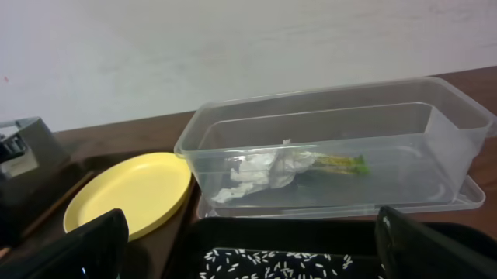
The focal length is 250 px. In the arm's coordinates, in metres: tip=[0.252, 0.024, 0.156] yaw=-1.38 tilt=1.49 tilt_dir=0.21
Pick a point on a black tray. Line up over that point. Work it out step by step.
Black tray: pixel (340, 239)
Where the gripper would land: below the image
Gap right in the image ≈ 0.060 m
Gap up in the image ≈ 0.100 m
Image right, in the arm's axes = (cos(yaw), sin(yaw)) = (cos(-1.38), sin(-1.38)) = (0.190, -0.982)
Image up, in the arm's axes = (-sin(yaw), cos(yaw)) = (0.982, 0.190)
Move = gap right × image right + gap up × image up = 0.060 × (0.190, -0.982) + 0.100 × (0.982, 0.190) = (0.110, -0.040) m
New position = tip + move = (0.252, 0.024) + (0.110, -0.040) = (0.362, -0.016) m
Length of the move = √(0.110² + (-0.040)²) = 0.117 m
Lined up to begin with (within 0.02 m)? 0.117 ≥ 0.02, so no
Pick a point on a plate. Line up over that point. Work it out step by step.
Plate: pixel (140, 187)
Where the gripper would land: below the image
Gap right in the image ≈ -0.209 m
Gap up in the image ≈ 0.244 m
Image right, in the arm's axes = (cos(yaw), sin(yaw)) = (cos(-1.38), sin(-1.38)) = (0.190, -0.982)
Image up, in the arm's axes = (-sin(yaw), cos(yaw)) = (0.982, 0.190)
Move = gap right × image right + gap up × image up = -0.209 × (0.190, -0.982) + 0.244 × (0.982, 0.190) = (0.200, 0.252) m
New position = tip + move = (0.252, 0.024) + (0.200, 0.252) = (0.452, 0.276) m
Length of the move = √(0.200² + 0.252²) = 0.322 m
Lined up to begin with (within 0.02 m)? 0.322 ≥ 0.02, so no
